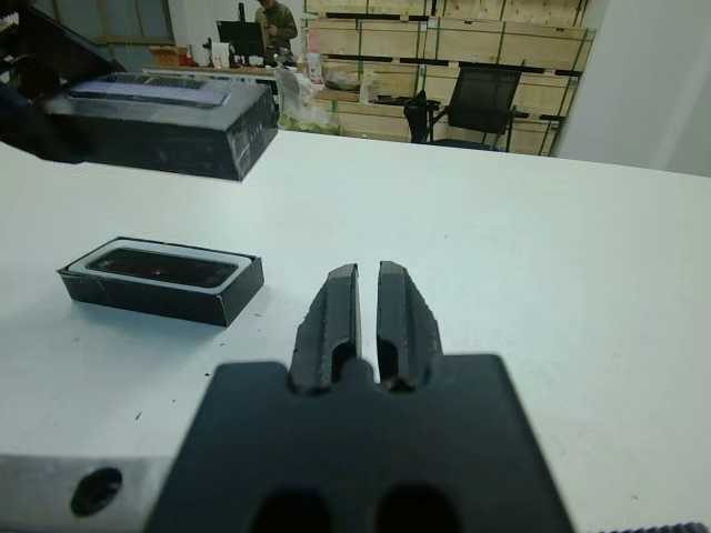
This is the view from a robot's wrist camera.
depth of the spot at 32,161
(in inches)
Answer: 17.4in
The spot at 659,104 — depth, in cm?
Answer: 197.3cm
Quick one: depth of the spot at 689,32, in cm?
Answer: 176.3cm
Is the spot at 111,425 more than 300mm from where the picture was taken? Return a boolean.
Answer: False
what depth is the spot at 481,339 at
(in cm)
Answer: 19.8cm
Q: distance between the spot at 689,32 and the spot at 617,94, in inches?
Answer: 18.4in
